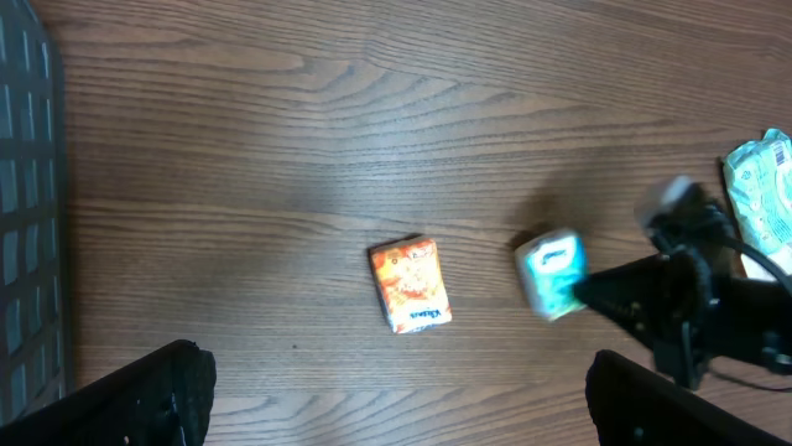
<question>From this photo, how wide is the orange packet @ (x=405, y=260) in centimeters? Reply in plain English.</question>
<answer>roughly 5.1 centimeters</answer>
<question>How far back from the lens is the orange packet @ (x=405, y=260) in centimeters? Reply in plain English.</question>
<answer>32.5 centimeters from the camera.</answer>
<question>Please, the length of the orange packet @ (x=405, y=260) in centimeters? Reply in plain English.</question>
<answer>Somewhere around 7.8 centimeters.</answer>
